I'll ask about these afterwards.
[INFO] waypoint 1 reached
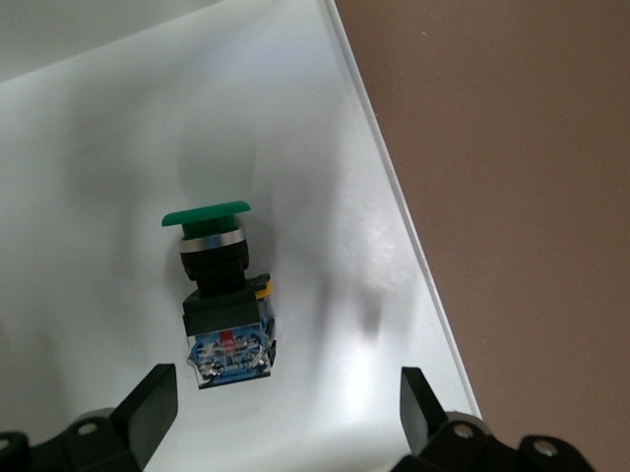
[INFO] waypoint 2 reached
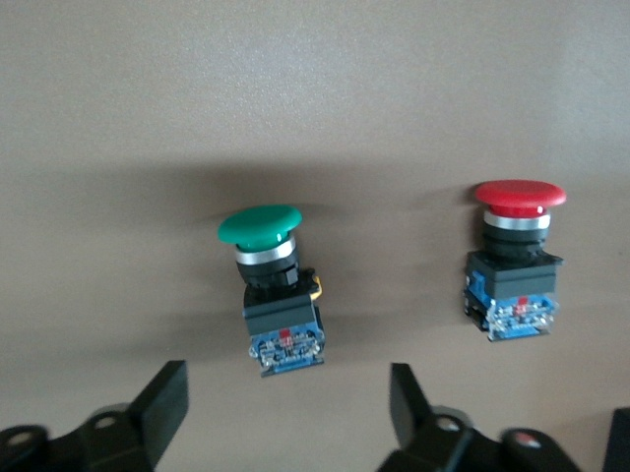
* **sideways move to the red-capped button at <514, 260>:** right 108 mm
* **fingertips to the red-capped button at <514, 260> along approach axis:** 28 mm
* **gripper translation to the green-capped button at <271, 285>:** left 11 mm; up 35 mm; forward 20 mm
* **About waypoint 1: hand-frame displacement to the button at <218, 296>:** left 32 mm; up 34 mm; forward 3 mm
